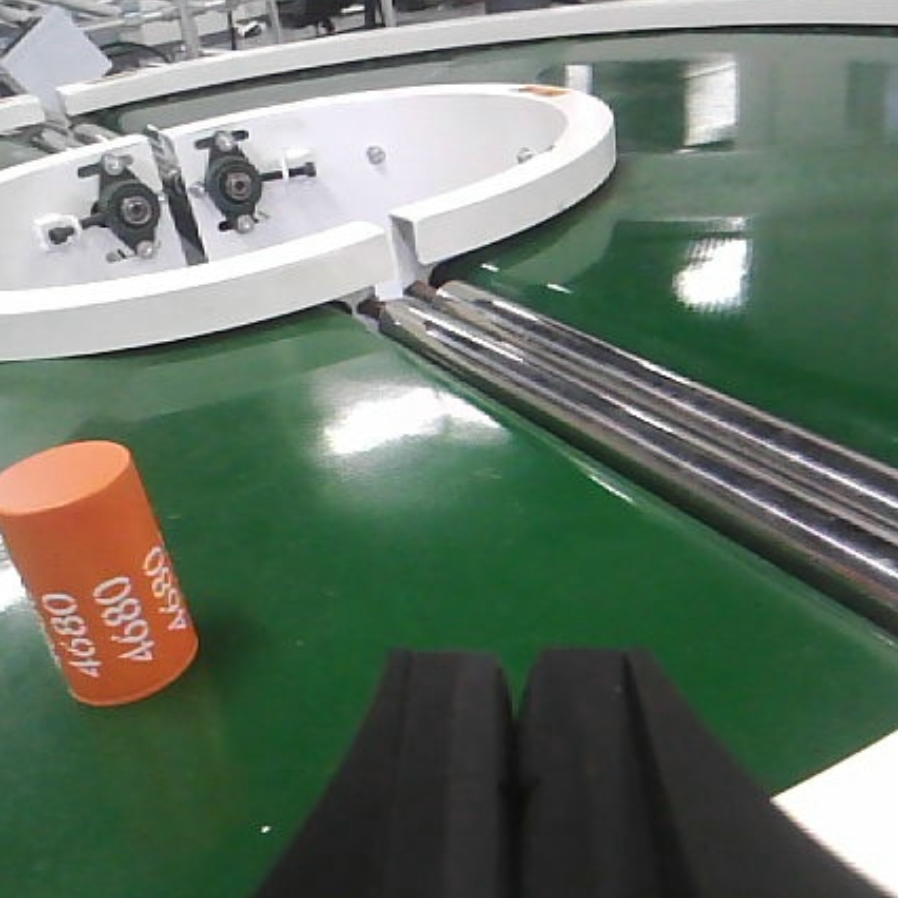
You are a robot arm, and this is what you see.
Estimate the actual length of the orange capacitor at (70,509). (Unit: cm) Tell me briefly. I'd say 8.7 cm.
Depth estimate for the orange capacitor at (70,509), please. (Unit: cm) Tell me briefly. I'd say 31.3 cm.
